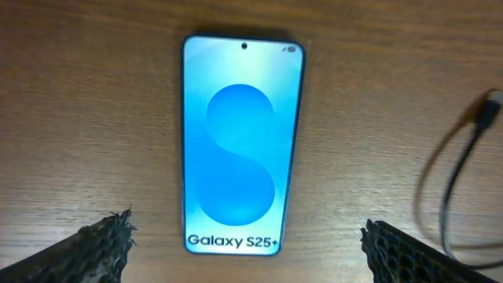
gripper opening for the phone (millimeters): 75
the phone estimated length (millimeters): 156
